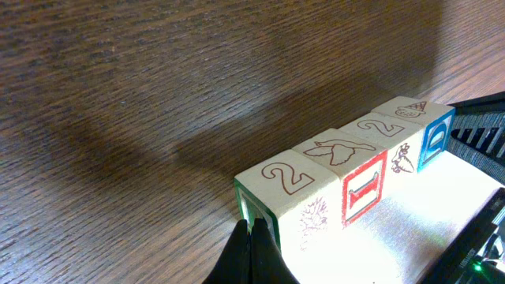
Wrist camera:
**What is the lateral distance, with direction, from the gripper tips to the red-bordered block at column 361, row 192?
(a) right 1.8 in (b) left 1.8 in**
a

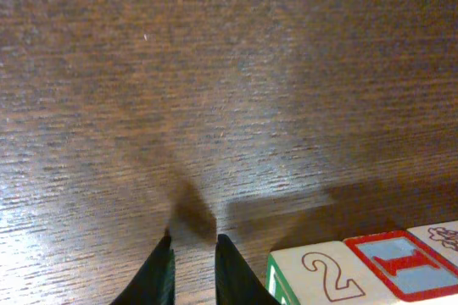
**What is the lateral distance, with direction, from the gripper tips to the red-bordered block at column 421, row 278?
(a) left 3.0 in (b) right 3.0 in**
b

